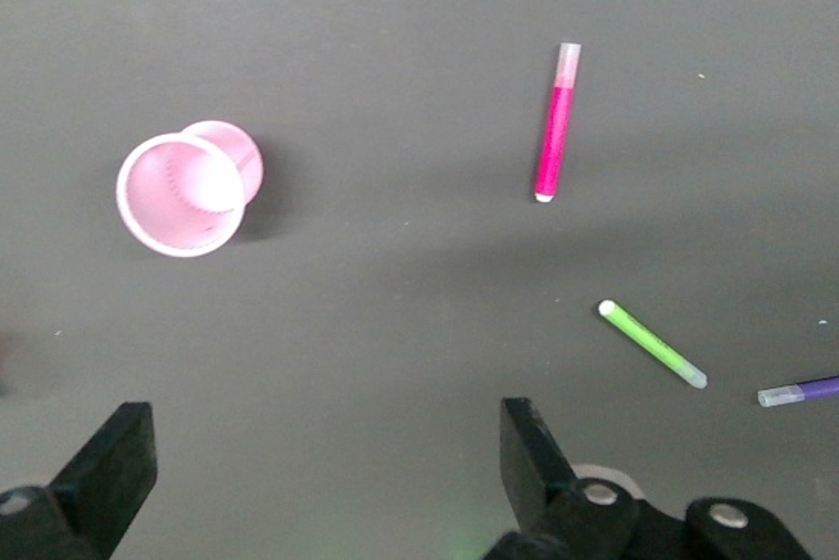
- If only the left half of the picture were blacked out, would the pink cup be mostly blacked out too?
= yes
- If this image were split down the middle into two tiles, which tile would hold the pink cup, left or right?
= left
